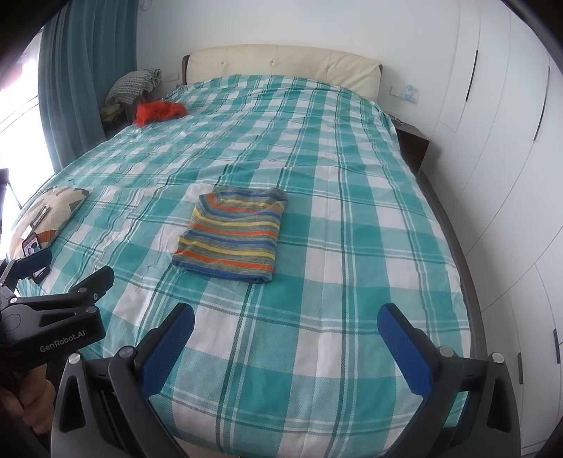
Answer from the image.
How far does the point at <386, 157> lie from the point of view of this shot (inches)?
31.0 inches
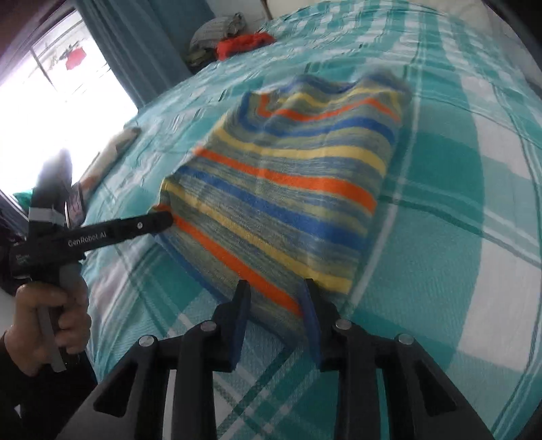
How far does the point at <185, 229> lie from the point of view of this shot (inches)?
6.1 inches
